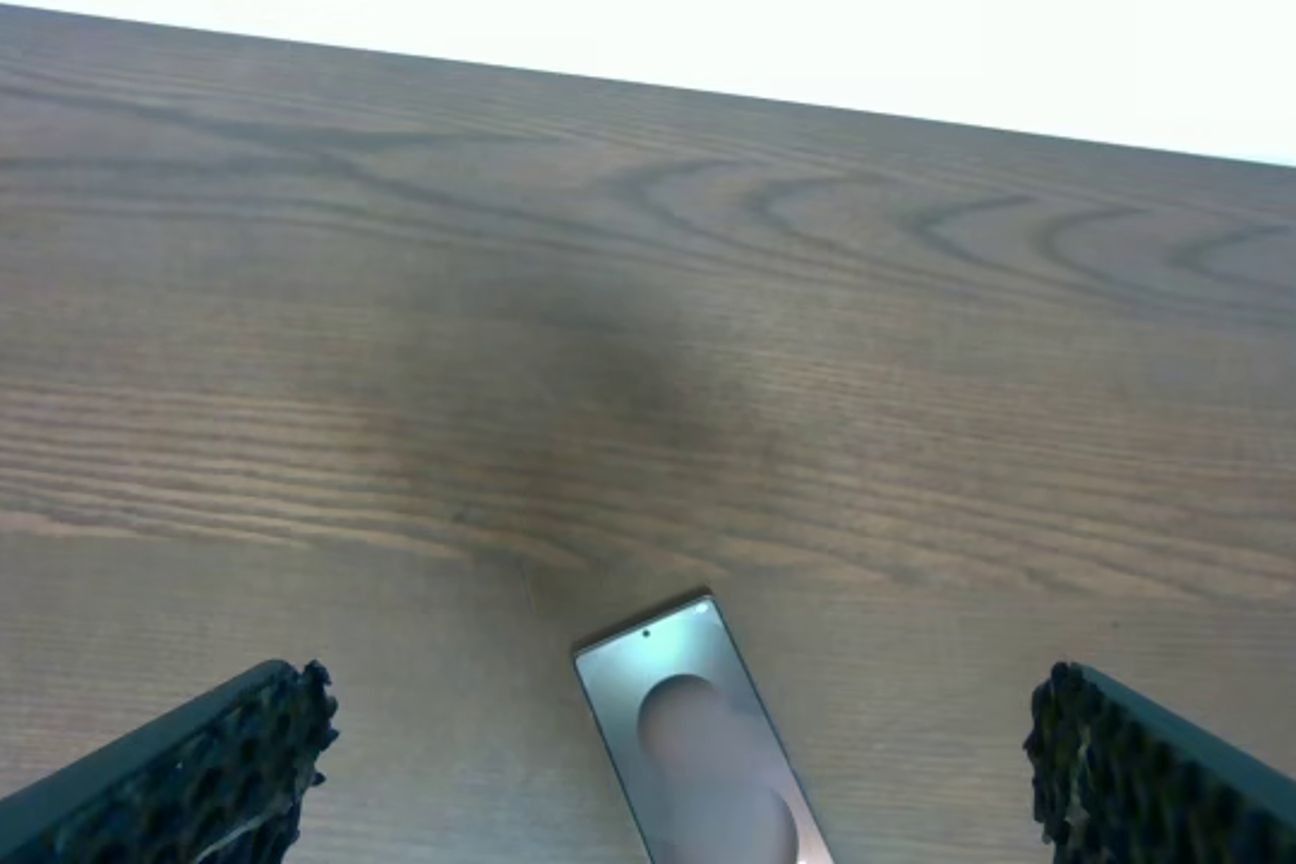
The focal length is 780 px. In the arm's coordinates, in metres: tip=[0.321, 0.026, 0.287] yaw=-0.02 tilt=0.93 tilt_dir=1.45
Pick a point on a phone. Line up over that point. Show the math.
Phone: at (699, 757)
Spot straight below the gripper: (589, 794)
Error right in the picture ≈ 0.050 m
Error up in the picture ≈ 0.016 m
Picture right, in the arm's axes = (cos(yaw), sin(yaw)) = (cos(-0.02), sin(-0.02)) = (1.000, -0.020)
Picture up, in the arm's axes = (-sin(yaw), cos(yaw)) = (0.020, 1.000)
Move = error right × picture right + error up × picture up = 0.050 × (1.000, -0.020) + 0.016 × (0.020, 1.000) = (0.050, 0.015) m
Goal = tip + move = (0.321, 0.026) + (0.050, 0.015) = (0.371, 0.041) m
Distance to move = √(0.050² + 0.015²) = 0.052 m
Lined up to begin with (within 0.02 m)? 0.052 ≥ 0.02, so no
